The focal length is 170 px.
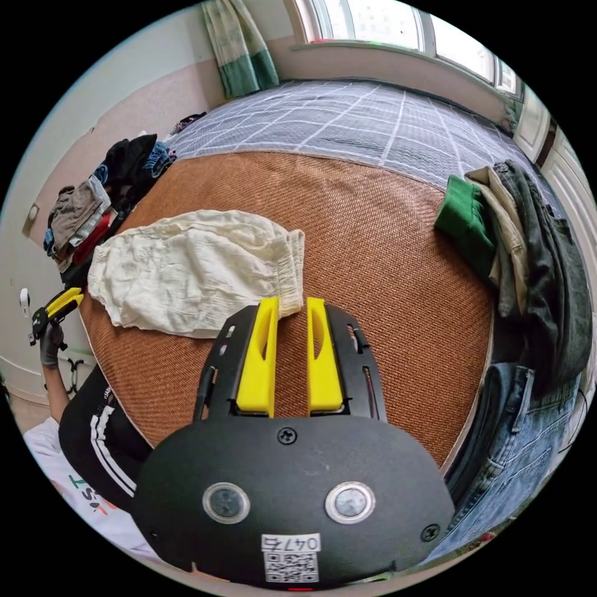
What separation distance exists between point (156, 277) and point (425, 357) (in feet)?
1.587

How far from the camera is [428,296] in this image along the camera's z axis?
20.4 centimetres

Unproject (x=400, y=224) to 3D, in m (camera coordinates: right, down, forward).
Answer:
(0.161, -0.127, 0.241)

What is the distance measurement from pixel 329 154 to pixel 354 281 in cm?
33.1

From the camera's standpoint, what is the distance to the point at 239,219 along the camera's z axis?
0.284m

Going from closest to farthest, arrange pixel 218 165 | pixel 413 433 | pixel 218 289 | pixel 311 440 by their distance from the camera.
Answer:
pixel 311 440 → pixel 413 433 → pixel 218 289 → pixel 218 165

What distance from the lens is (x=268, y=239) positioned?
0.859 ft

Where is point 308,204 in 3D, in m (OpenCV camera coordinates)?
(0.013, -0.173, 0.281)

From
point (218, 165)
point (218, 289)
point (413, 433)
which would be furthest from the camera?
point (218, 165)

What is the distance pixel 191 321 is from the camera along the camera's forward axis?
0.800 ft

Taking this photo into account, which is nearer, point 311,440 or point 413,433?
point 311,440

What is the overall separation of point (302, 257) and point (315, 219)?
7.9cm

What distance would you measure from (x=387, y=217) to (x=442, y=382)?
261 mm

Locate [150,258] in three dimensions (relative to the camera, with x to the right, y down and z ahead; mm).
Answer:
(-343, -102, 304)

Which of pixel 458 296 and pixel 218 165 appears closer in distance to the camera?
pixel 458 296

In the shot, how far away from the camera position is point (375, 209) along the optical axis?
259 mm

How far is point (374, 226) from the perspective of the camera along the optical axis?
0.249 meters

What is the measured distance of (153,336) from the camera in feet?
0.825

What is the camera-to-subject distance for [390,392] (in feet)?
0.596

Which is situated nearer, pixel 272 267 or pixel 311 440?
pixel 311 440

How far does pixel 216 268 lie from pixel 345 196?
256mm

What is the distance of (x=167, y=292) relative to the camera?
26.7 cm

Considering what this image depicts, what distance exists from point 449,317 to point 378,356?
0.119 m
